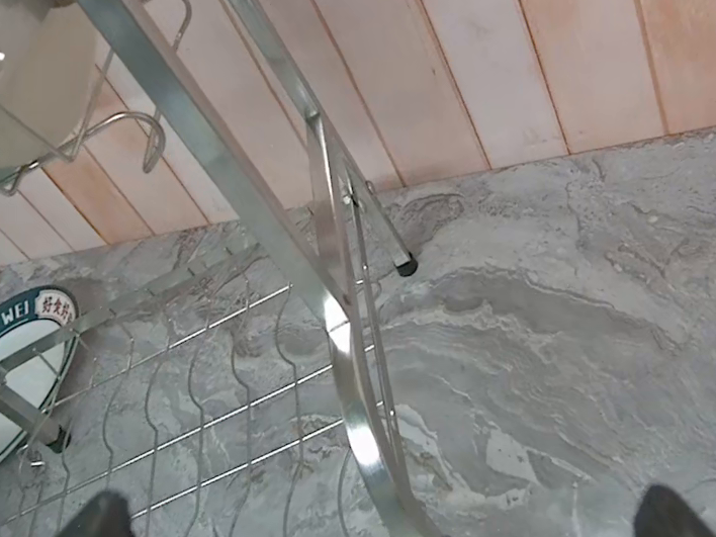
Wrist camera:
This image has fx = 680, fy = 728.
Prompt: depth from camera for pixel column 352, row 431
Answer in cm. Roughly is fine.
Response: It's about 28cm away.

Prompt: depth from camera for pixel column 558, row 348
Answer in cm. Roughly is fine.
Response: It's about 43cm away.

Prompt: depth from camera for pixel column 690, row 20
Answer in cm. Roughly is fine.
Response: It's about 42cm away.

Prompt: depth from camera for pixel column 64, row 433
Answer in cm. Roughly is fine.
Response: It's about 60cm away.

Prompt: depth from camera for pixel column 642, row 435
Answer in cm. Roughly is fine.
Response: It's about 38cm away.

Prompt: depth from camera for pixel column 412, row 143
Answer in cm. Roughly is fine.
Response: It's about 56cm away.

